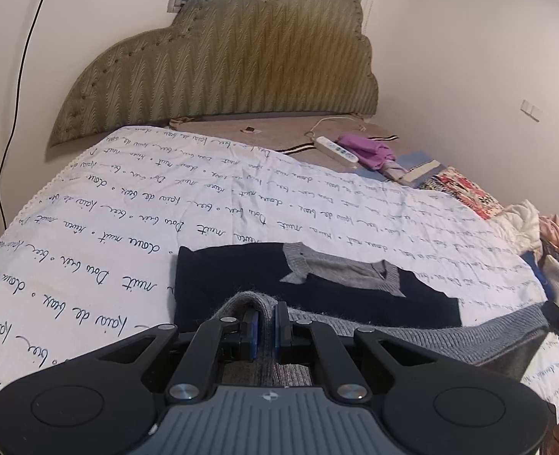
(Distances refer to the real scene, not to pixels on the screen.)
The Euclidean distance from pixel (173, 212) to pixel (485, 280) measures 0.70 meters.
The camera sees pixel (173, 212) at a depth of 0.46 meters.
distance from pixel (252, 158) to pixel (304, 98) is roughly 0.86 meters
The camera depth at pixel (485, 280) is 0.56 meters.
The range from the camera to pixel (304, 98) is 1.35 meters.
Looking through the camera, pixel (252, 158) is about 0.67 meters away.
Pixel (411, 223) has a depth from the camera of 0.66 meters.
